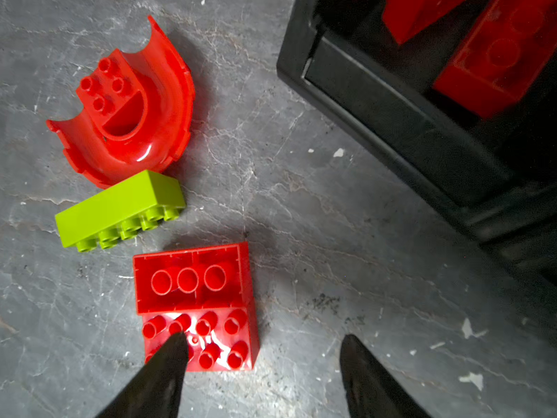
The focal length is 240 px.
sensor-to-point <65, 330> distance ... 16 centimetres
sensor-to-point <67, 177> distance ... 16 centimetres
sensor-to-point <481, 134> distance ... 13 centimetres
